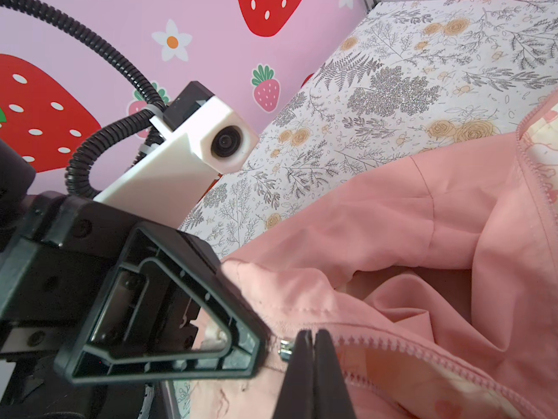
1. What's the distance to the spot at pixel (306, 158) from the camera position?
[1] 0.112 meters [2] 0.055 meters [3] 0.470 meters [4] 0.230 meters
3
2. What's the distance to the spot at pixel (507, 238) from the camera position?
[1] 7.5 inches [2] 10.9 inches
1
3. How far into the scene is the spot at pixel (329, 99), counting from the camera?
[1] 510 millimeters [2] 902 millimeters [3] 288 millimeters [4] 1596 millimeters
1
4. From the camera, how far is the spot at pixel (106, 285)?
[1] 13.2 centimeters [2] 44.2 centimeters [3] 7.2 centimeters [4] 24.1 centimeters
1
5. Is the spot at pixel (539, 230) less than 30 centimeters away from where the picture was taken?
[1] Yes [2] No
1
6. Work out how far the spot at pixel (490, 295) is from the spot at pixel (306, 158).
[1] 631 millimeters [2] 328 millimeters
2
